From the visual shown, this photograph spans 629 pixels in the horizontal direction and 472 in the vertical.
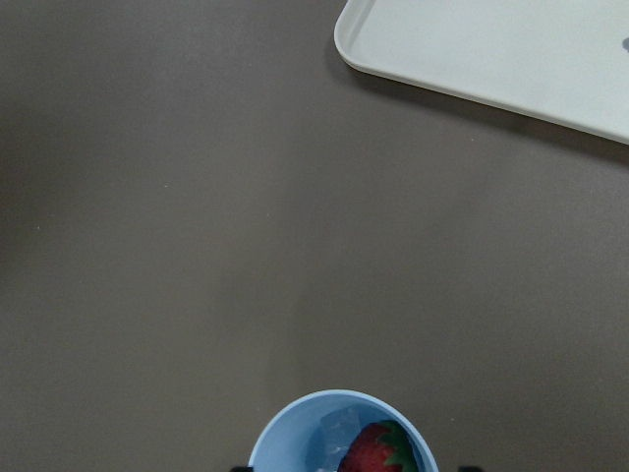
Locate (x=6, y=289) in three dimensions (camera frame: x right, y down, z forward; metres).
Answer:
(-0.225, 0.040, 0.330)

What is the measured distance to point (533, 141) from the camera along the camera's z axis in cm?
29.2

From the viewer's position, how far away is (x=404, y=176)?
0.988 feet

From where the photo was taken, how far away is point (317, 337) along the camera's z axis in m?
0.278

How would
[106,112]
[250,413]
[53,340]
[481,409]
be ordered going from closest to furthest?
[481,409] < [250,413] < [53,340] < [106,112]

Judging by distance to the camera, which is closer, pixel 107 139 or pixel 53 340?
pixel 53 340

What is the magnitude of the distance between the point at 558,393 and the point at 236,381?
183mm

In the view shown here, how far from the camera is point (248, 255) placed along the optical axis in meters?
0.303

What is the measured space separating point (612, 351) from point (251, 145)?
0.851 ft

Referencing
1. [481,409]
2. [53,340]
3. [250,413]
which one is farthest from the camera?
[53,340]

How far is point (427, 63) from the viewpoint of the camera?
32.4 cm

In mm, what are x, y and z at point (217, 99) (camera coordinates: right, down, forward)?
(-76, -104, 350)

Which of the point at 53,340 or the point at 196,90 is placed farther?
the point at 196,90

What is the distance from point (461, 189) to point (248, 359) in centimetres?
17.2

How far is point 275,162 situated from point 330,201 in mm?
51

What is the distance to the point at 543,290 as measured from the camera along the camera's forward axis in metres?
0.262

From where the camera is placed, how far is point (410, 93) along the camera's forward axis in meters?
0.321

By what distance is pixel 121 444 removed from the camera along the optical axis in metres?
0.278

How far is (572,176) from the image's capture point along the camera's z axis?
0.281 metres

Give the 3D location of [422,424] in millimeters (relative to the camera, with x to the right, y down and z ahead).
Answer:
(59, 105, 252)

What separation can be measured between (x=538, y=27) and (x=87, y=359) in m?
0.382

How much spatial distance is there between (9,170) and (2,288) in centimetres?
10.0

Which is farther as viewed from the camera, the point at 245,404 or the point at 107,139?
the point at 107,139
